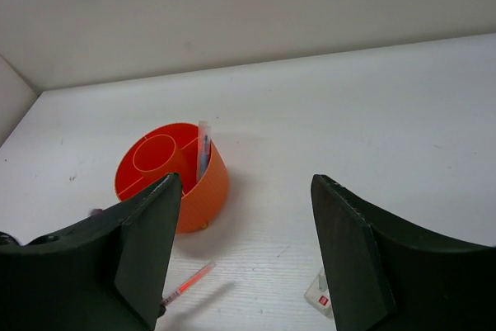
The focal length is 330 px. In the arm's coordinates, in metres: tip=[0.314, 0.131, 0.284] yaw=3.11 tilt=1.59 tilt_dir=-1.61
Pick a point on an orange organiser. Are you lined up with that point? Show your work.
Orange organiser: at (167, 149)
Where the gripper would land if it went straight down: (321, 323)
Error right in the picture ~ -0.172 m
Error up in the picture ~ 0.207 m
Picture right, in the arm's axes = (cos(yaw), sin(yaw)) = (cos(3.11), sin(3.11)) = (-1.000, 0.032)
Picture up, in the arm's axes = (-sin(yaw), cos(yaw)) = (-0.032, -1.000)
Move = error right * picture right + error up * picture up = -0.172 * (-1.000, 0.032) + 0.207 * (-0.032, -1.000) = (0.165, -0.213) m
Goal = tip + move = (0.314, 0.131) + (0.165, -0.213) = (0.479, -0.082) m
Distance to move = sqrt(0.165**2 + (-0.213)**2) = 0.269 m
Lined up (within 0.02 m)? 0.269 >= 0.02, so no
